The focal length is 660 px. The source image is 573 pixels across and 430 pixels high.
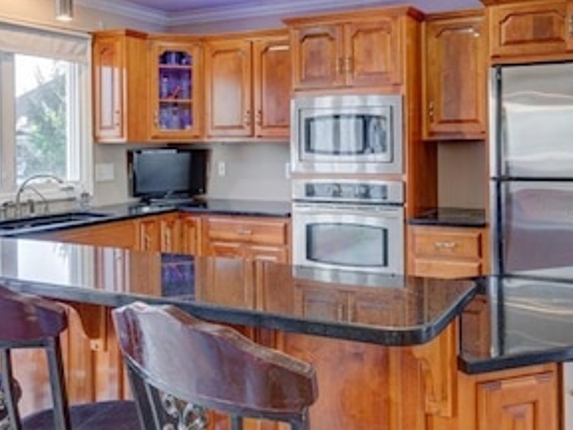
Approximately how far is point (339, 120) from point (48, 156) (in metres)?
2.04

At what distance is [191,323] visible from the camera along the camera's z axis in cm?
101

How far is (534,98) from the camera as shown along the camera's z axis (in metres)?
3.55

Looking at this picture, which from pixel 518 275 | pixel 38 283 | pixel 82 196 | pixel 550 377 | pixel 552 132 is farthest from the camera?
pixel 82 196

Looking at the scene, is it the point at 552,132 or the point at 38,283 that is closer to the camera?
the point at 38,283

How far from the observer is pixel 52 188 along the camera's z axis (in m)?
4.70

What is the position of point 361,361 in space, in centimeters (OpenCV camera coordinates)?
(17, 33, 155)

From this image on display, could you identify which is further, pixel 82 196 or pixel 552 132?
pixel 82 196

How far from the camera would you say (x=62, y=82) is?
15.7 ft

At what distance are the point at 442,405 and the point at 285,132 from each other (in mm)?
3536

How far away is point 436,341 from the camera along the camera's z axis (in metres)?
1.37

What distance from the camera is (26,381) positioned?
226 cm

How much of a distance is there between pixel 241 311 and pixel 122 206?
148 inches

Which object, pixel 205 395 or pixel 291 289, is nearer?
pixel 205 395

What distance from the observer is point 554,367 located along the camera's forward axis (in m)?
1.47

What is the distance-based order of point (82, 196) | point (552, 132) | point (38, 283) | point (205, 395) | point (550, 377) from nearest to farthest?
point (205, 395)
point (550, 377)
point (38, 283)
point (552, 132)
point (82, 196)

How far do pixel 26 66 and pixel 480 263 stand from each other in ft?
10.5

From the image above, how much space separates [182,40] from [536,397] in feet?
13.8

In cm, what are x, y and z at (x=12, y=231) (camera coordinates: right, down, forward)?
(-151, 8, 388)

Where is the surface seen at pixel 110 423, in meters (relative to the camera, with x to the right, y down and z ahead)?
(-0.40, 0.48, 1.66)

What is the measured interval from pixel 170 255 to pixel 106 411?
24.2 inches

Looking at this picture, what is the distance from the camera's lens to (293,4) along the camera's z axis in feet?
16.3

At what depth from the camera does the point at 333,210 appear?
432 cm
